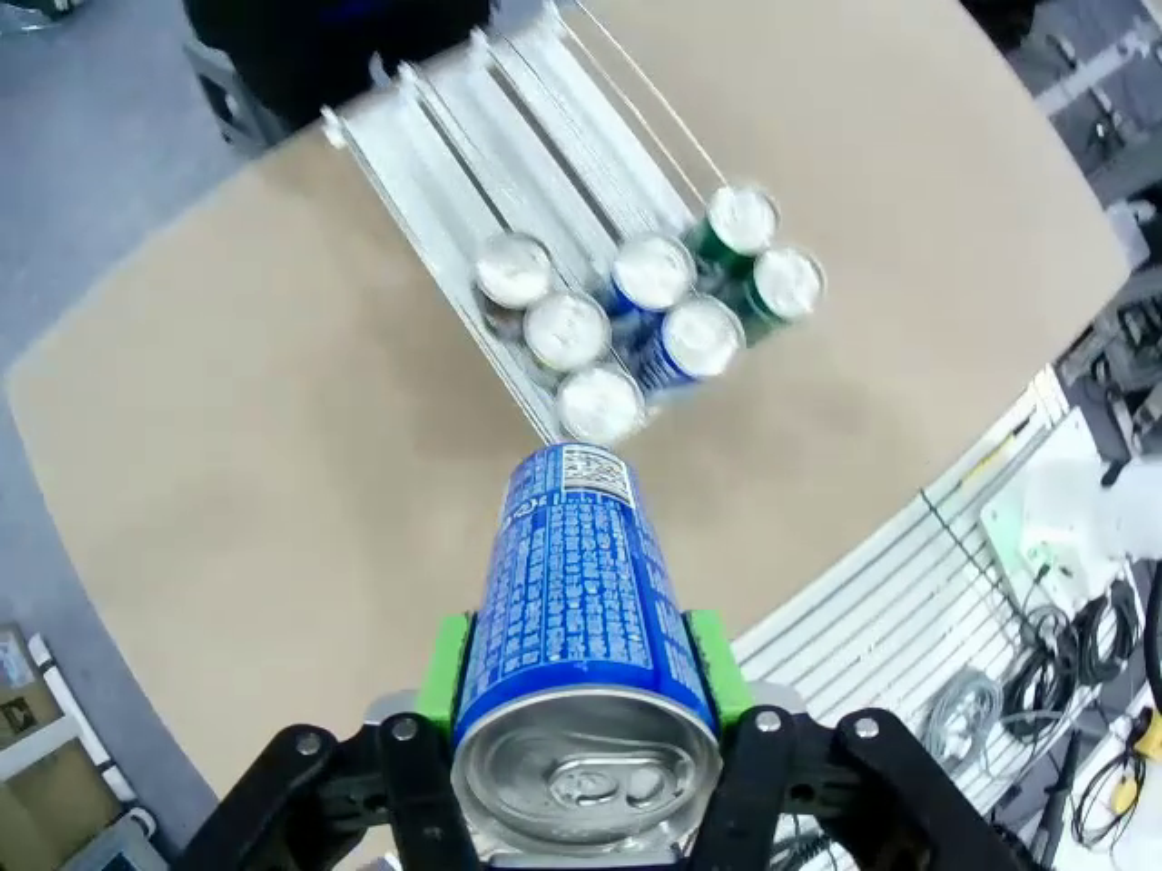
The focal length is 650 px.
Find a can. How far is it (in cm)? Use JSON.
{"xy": [514, 264], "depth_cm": 40.6}
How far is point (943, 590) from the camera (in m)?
0.695
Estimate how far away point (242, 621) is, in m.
0.485
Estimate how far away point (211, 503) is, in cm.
48.8
